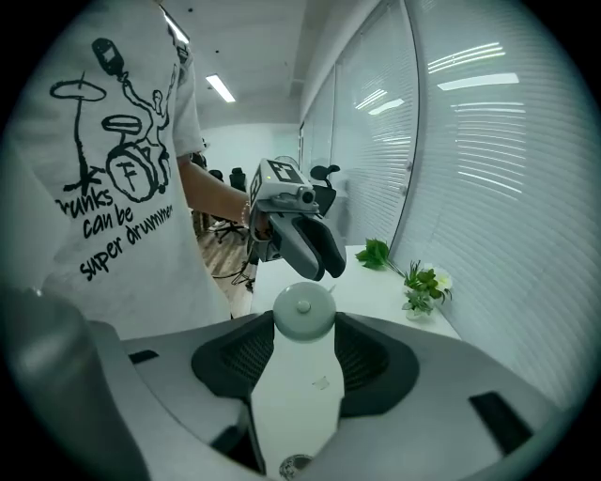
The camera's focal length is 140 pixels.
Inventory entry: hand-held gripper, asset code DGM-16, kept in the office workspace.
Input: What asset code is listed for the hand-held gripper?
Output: The asset code listed for the hand-held gripper is DGM-16.
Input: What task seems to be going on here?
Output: Handling a round, pale object with hand-held grippers
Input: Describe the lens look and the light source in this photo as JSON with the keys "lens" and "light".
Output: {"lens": "fisheye with dark corners", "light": "bright ceiling lights"}
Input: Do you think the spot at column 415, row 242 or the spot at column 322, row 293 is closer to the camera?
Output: The spot at column 322, row 293.
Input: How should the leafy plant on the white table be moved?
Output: Lift it gently by its container, keeping it upright and avoiding the leaves.
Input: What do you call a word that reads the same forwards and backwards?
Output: A palindrome
